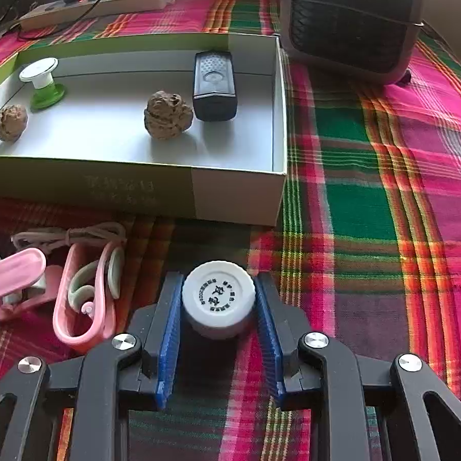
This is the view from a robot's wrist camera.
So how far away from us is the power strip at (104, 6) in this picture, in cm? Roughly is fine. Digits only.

38

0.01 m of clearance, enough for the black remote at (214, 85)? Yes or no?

no

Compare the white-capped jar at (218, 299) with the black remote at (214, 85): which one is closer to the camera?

white-capped jar

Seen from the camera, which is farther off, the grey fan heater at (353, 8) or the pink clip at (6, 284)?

grey fan heater

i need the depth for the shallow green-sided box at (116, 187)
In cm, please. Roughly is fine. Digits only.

14

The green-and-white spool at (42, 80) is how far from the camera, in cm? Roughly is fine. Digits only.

20

